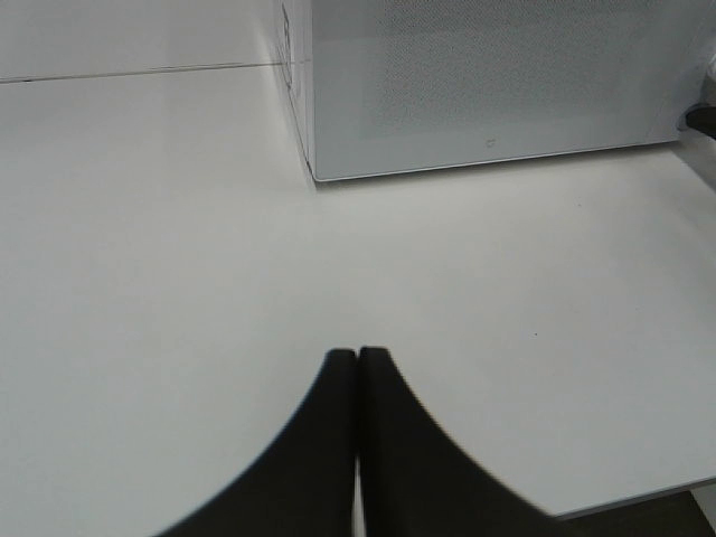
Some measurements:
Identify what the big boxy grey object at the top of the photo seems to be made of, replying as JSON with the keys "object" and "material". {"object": "big boxy grey object", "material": "metal, possibly painted"}
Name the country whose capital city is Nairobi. Nairobi is the capital of Kenya.
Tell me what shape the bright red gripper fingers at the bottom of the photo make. They're black, not red, and taper upwards.
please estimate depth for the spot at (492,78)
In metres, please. 0.442m
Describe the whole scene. A mostly empty, pale surface fills much of the view, with the lower part of a big grey boxy object at the top. Two dark gripper fingers reach up from the bottom centre, and part of another dark object shows at the right edge.
